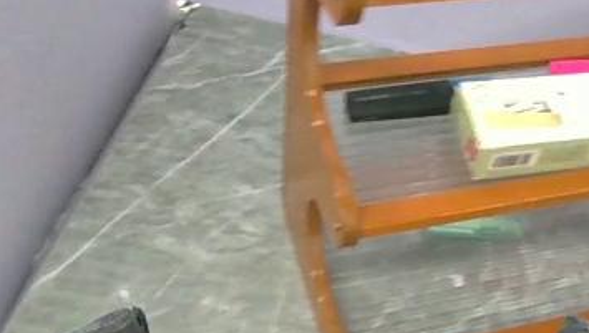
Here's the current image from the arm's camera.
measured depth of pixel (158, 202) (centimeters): 63.0
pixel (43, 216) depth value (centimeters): 60.5
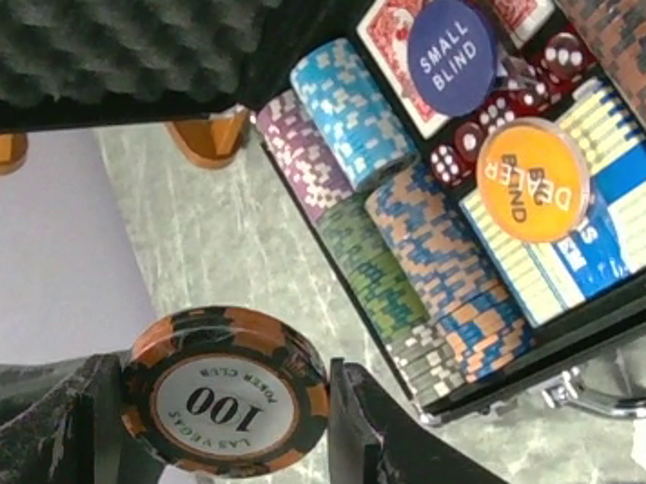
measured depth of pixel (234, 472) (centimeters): 15.5
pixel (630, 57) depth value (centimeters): 25.8
